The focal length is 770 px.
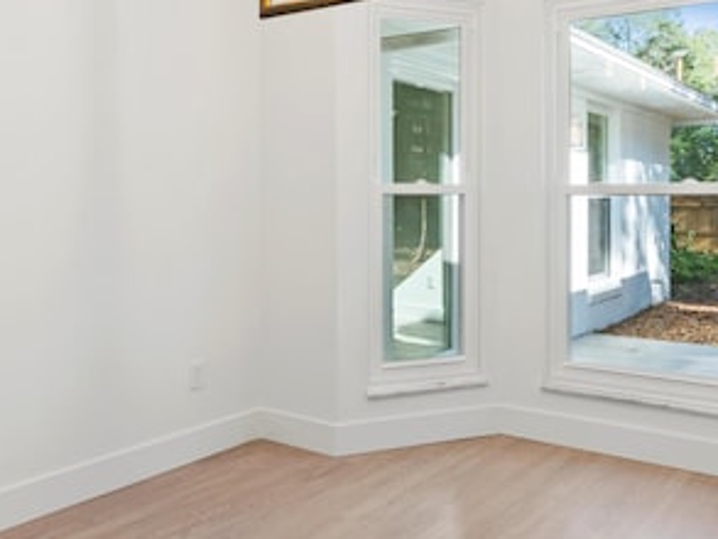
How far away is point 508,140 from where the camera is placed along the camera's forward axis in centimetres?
376

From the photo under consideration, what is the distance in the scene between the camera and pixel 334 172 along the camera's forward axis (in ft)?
11.8

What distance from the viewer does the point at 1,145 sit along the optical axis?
9.64 ft

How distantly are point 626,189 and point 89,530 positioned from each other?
103 inches

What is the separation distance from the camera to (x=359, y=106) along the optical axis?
3.62 m

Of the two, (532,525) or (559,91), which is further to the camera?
(559,91)

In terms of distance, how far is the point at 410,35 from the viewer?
376 centimetres

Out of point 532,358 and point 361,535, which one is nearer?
point 361,535

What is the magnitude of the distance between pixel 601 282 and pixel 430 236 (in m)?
0.88

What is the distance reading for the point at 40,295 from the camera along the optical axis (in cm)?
310

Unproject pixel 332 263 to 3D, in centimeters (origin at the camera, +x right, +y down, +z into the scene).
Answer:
(-11, -4, 366)

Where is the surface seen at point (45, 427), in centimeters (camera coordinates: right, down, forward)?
(-117, 59, 316)

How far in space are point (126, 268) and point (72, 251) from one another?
0.25m

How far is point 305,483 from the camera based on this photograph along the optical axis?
3373 millimetres

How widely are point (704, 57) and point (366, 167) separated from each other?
5.32ft

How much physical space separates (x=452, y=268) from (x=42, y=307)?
72.7 inches

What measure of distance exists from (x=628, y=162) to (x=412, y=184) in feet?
3.44

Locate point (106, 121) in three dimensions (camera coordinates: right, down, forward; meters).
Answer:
(-1.02, -0.62, 3.26)

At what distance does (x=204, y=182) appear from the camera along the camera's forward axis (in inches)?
144

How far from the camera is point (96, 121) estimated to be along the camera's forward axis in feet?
10.6
